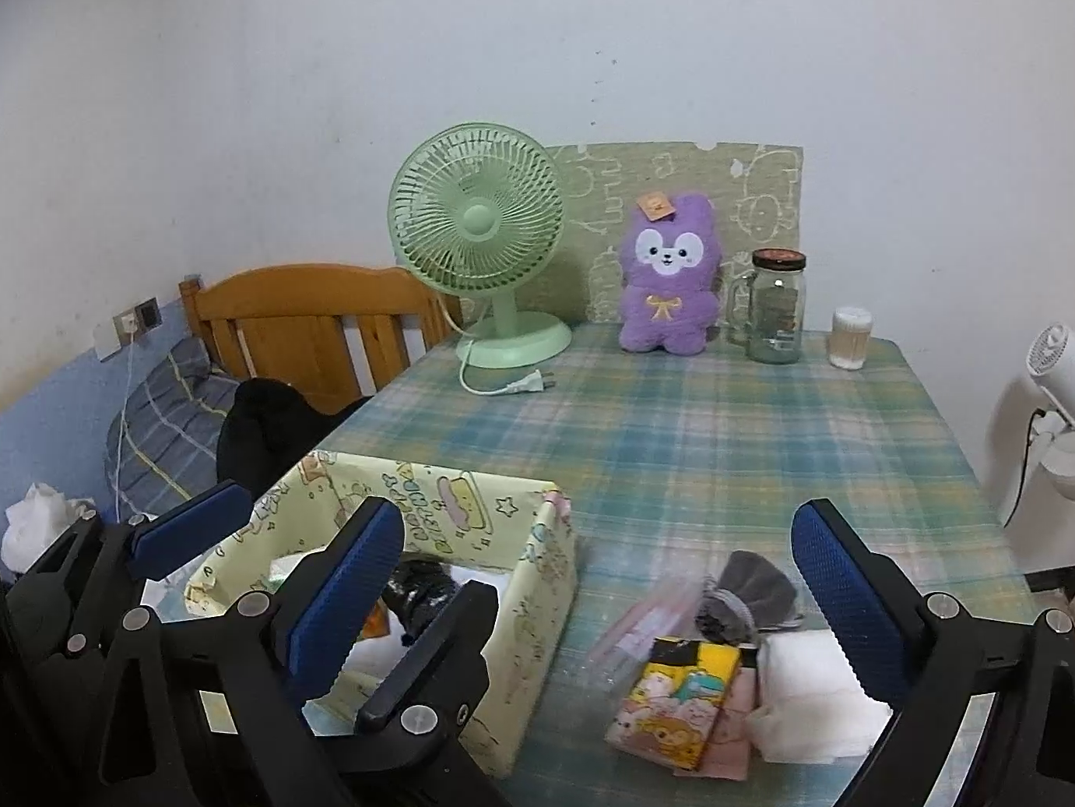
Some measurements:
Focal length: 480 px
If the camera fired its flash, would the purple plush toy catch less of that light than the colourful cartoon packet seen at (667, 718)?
yes
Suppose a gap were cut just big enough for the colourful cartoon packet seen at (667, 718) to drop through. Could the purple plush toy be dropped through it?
no
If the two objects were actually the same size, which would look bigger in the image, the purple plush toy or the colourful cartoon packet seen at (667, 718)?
the colourful cartoon packet
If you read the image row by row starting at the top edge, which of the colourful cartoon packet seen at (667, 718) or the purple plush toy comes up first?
the purple plush toy
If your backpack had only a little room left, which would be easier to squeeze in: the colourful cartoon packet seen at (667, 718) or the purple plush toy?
the colourful cartoon packet
